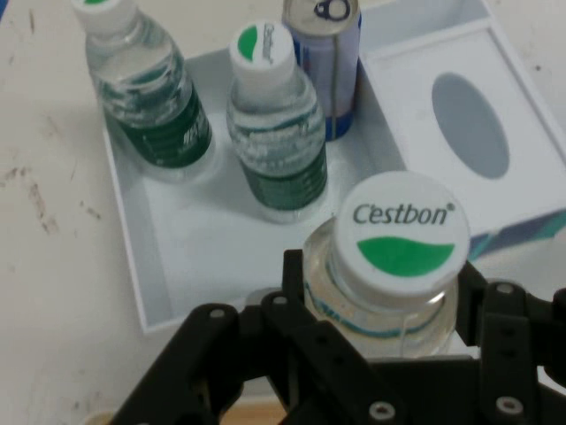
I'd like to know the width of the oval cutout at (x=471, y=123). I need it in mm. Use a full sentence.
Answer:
The estimated width of the oval cutout at (x=471, y=123) is 39 mm.
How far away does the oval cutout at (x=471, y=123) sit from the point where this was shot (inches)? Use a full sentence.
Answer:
The z-distance from the camera to the oval cutout at (x=471, y=123) is 14.5 in.
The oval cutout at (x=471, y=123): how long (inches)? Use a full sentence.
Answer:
In the real world, the longest dimension of the oval cutout at (x=471, y=123) is about 3.3 in.
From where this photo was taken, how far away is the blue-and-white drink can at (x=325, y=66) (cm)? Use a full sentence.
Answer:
The blue-and-white drink can at (x=325, y=66) has a depth from the camera of 35.7 cm.
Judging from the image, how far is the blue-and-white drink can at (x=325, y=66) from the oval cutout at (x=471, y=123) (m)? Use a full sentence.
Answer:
The 3D distance between the blue-and-white drink can at (x=325, y=66) and the oval cutout at (x=471, y=123) comes to 0.108 m.
